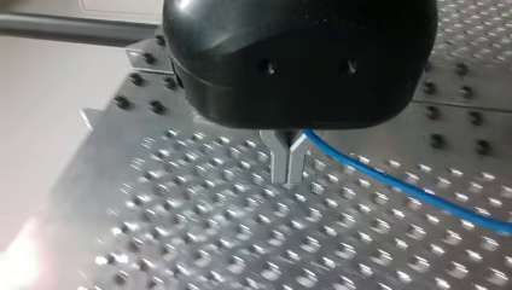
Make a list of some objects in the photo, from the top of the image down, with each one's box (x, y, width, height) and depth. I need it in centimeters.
- black screw: [142, 53, 15, 11]; 33.2 cm
- black screw: [455, 63, 14, 13]; 31.8 cm
- black screw: [129, 72, 15, 14]; 31.5 cm
- black screw: [163, 77, 13, 12]; 31.2 cm
- black screw: [423, 81, 14, 14]; 30.0 cm
- black screw: [460, 86, 13, 13]; 29.8 cm
- black screw: [114, 95, 16, 15]; 29.6 cm
- black screw: [150, 100, 15, 15]; 29.3 cm
- black screw: [424, 106, 17, 14]; 28.3 cm
- black screw: [469, 111, 14, 15]; 27.8 cm
- black screw: [430, 134, 16, 15]; 26.3 cm
- black screw: [476, 140, 15, 15]; 26.0 cm

